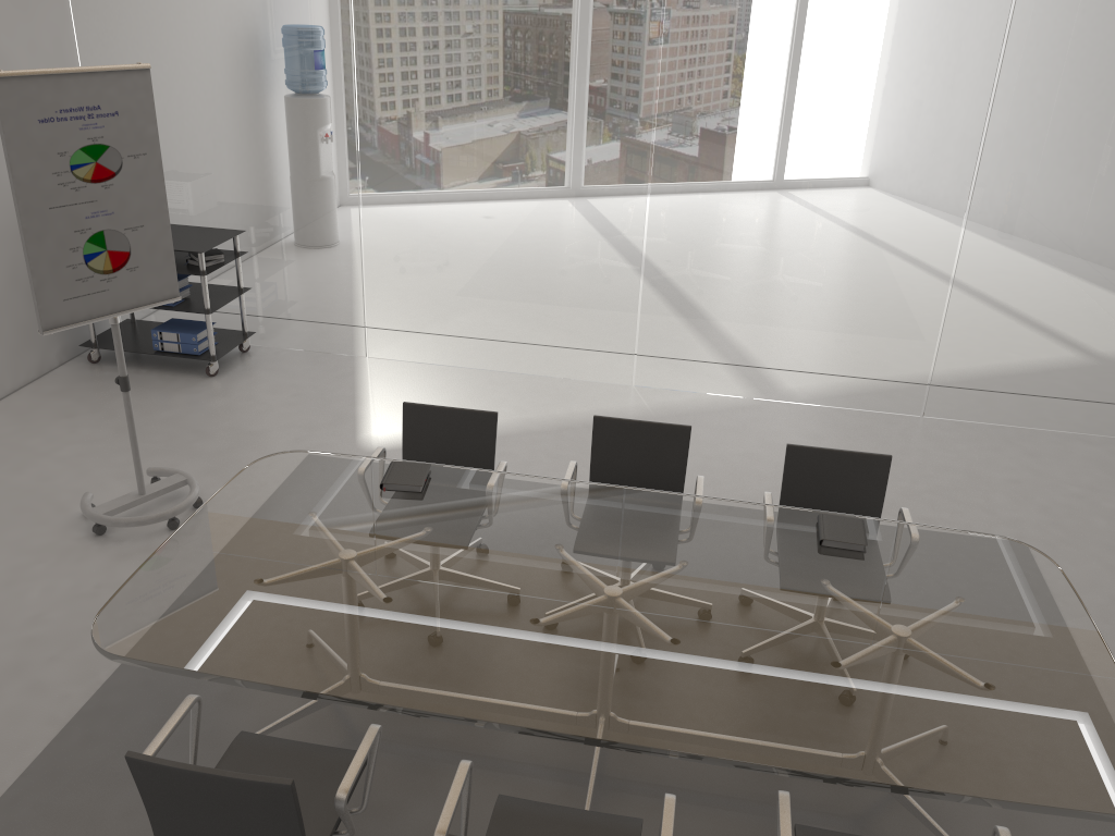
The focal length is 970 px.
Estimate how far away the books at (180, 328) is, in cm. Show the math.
Edge pixels: (152, 328), (208, 333)
Actual span: about 37.1 cm
Span in the image = sqrt((208 - 152)^2 + (333 - 328)^2) = 56 px
Depth = focal length * actual span / span in the image = 970 * 37.1 / 56 = 642.6 cm
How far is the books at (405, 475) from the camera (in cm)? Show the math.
Edge pixels: (384, 475), (430, 478)
Actual span: about 17.8 cm
Span in the image = sqrt((430 - 384)^2 + (478 - 475)^2) = 46 px
Depth = focal length * actual span / span in the image = 970 * 17.8 / 46 = 375.3 cm
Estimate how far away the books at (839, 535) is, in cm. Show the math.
Edge pixels: (817, 533), (866, 533)
Actual span: about 17.9 cm
Span in the image = 866 - 817 = 49 px
Depth = focal length * actual span / span in the image = 970 * 17.9 / 49 = 354.3 cm
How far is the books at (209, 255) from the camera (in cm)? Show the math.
Edge pixels: (186, 260), (223, 254)
Actual span: about 24.1 cm
Span in the image = sqrt((223 - 186)^2 + (260 - 254)^2) = 37 px
Depth = focal length * actual span / span in the image = 970 * 24.1 / 37 = 631.8 cm
